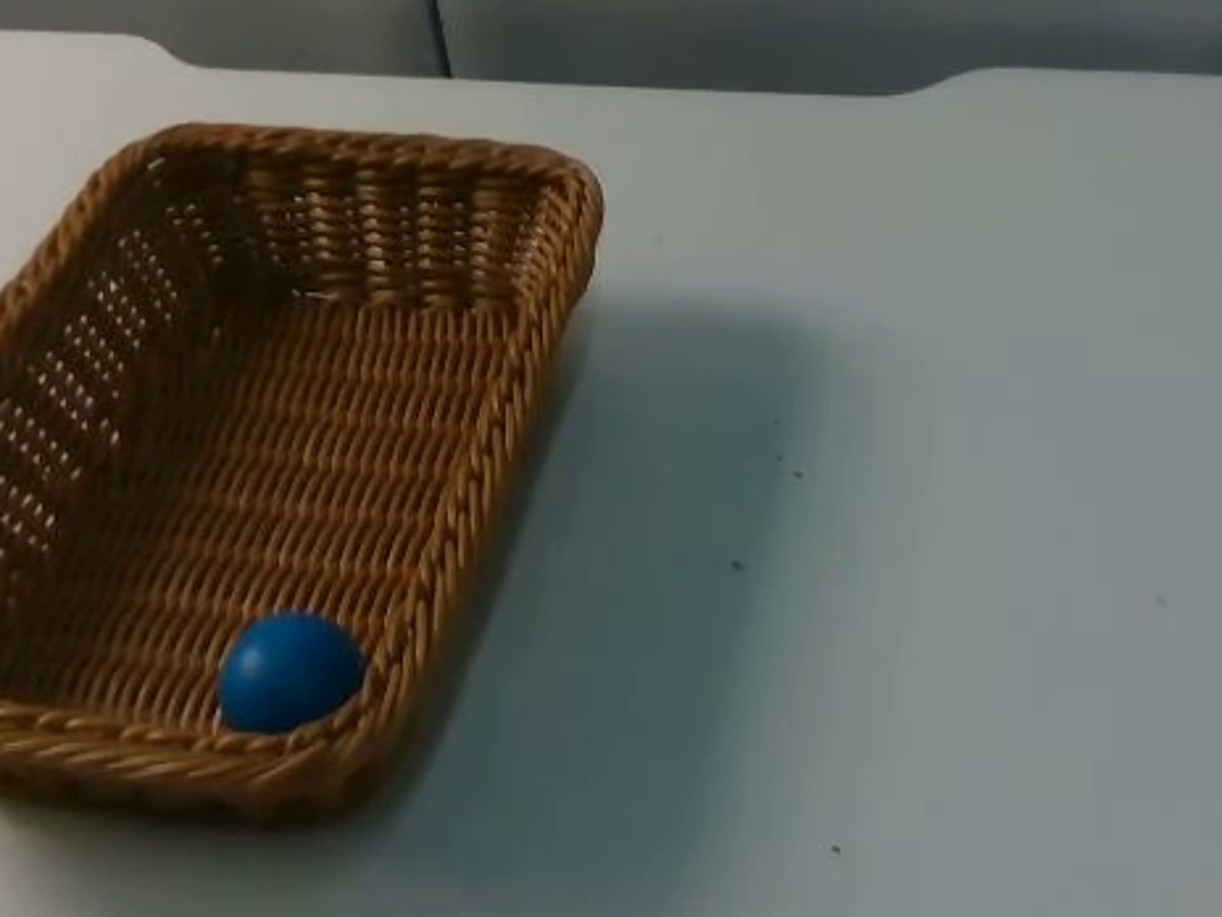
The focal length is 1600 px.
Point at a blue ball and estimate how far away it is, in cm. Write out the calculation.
Location: (293, 667)
Edges: (220, 697), (352, 643)
Span in the image = sqrt((352 - 220)^2 + (697 - 643)^2) = 143 px
True span: about 4.0 cm
Depth = focal length * true span / span in the image = 1600 * 4.0 / 143 = 44.8 cm
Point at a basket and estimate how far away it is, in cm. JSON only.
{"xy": [240, 404], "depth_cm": 59.0}
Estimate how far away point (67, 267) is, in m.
0.555
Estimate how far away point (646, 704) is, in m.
0.496
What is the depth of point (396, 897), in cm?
45.7
